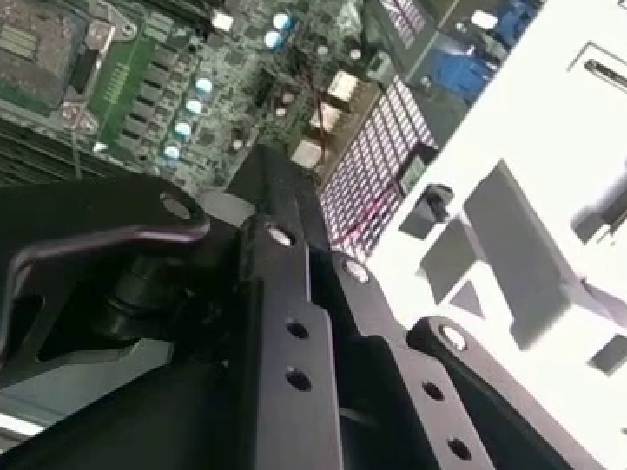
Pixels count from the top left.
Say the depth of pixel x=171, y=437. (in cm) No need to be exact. 8 centimeters
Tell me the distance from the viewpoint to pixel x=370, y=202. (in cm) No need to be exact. 26 centimeters
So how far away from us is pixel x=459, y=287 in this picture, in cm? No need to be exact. 39 centimeters
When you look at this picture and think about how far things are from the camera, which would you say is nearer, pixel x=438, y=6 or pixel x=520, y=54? pixel x=520, y=54
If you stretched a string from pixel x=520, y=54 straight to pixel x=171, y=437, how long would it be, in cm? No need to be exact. 15 centimeters
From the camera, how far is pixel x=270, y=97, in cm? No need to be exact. 35 centimeters
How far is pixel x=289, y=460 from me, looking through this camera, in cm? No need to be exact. 7 centimeters
